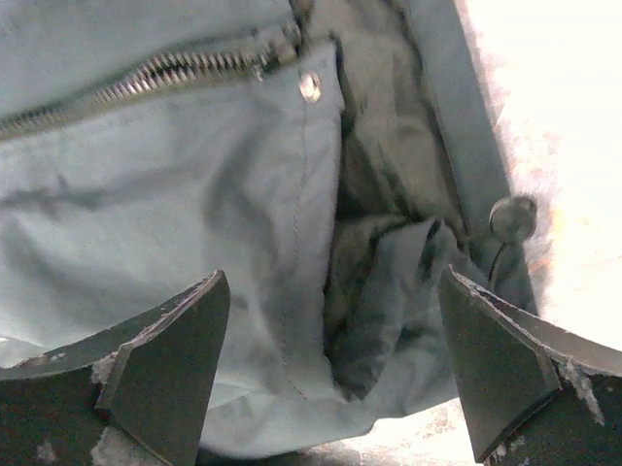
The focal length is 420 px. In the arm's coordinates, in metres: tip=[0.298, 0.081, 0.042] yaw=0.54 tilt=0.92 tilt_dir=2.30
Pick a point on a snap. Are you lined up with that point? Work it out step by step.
Snap: pixel (310, 87)
Spot straight below the gripper: (338, 279)
Gap right in the picture: about -0.015 m
Gap up in the picture: about 0.076 m
Picture right, in the arm's axes = (cos(yaw), sin(yaw)) = (cos(0.54), sin(0.54)) = (0.858, 0.514)
Picture up, in the arm's axes = (-sin(yaw), cos(yaw)) = (-0.514, 0.858)
Move = gap right * picture right + gap up * picture up = -0.015 * (0.858, 0.514) + 0.076 * (-0.514, 0.858) = (-0.052, 0.057) m
New position = tip + move = (0.298, 0.081) + (-0.052, 0.057) = (0.246, 0.138) m
Distance to move = sqrt((-0.052)^2 + 0.057^2) = 0.077 m
Lined up (within 0.02 m)? 0.077 >= 0.02, so no
